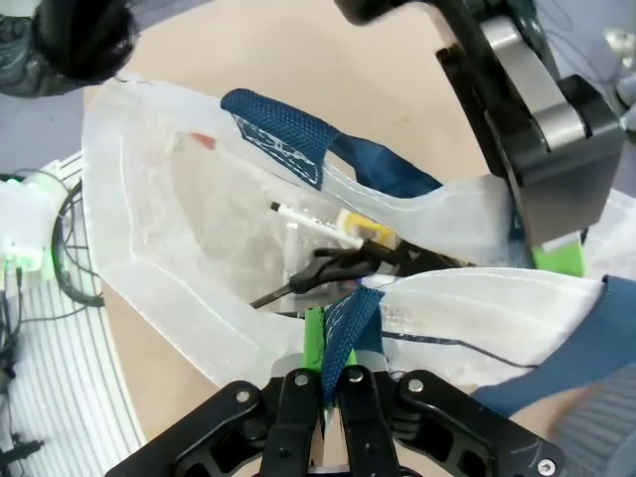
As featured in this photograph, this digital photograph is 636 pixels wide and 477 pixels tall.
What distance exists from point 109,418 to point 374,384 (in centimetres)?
63.3

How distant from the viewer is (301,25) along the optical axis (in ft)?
1.578

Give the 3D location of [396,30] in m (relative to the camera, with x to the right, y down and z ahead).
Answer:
(0.118, -0.330, 0.475)

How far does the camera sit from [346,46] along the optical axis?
1.544 ft

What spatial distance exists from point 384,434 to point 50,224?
2.432ft

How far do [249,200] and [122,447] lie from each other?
1.660 feet

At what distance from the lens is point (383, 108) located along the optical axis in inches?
17.65

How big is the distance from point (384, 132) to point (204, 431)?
16.68 inches

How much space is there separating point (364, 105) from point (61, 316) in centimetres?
62.7

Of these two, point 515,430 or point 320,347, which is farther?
point 320,347

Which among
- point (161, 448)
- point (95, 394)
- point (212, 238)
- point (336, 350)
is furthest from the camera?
point (95, 394)

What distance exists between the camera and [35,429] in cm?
51.4

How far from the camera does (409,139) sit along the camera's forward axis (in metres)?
0.439

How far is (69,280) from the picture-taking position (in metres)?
0.564

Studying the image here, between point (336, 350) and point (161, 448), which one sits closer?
point (161, 448)

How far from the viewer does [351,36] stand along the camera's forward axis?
1.556 feet

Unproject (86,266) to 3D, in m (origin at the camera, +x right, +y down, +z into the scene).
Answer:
(-0.430, 0.039, 0.572)

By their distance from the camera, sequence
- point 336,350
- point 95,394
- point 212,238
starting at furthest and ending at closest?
point 95,394 > point 212,238 > point 336,350

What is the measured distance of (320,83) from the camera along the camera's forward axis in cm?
45.9

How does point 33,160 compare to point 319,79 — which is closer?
point 319,79

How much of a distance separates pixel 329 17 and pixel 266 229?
0.352 meters

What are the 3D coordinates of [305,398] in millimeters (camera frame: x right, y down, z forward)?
(-4, 43, 96)

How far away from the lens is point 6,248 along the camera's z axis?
0.479 m
